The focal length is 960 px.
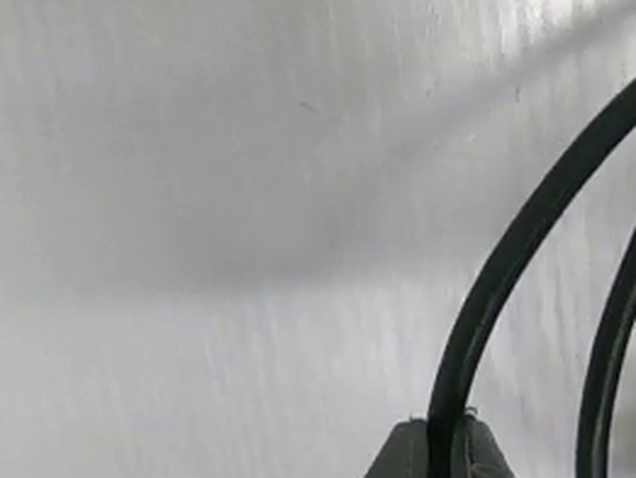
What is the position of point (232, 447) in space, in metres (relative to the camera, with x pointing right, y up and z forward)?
(-0.019, -0.046, 0.213)

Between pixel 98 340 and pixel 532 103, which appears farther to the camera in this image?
pixel 98 340

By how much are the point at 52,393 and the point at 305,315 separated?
57mm

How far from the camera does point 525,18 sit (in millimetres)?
183

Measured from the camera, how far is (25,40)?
191 mm

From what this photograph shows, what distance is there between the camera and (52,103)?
194 mm

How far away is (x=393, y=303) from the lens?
20.1 centimetres

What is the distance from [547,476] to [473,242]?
59 mm

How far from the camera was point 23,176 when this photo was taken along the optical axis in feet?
0.652

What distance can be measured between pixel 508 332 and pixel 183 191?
0.240ft

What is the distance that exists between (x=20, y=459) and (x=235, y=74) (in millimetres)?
98

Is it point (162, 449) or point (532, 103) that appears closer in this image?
point (532, 103)

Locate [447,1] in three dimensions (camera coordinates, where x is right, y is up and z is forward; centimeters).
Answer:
(2.5, 4.5, 18.3)

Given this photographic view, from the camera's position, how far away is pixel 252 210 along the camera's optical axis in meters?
0.198

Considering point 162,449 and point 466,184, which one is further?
point 162,449

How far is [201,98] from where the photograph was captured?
0.192 metres

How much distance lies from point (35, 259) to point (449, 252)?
8.4cm

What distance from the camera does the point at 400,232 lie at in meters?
0.197

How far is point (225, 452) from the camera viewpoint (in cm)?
21.4

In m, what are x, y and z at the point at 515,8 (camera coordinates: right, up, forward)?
(0.038, 0.044, 0.183)
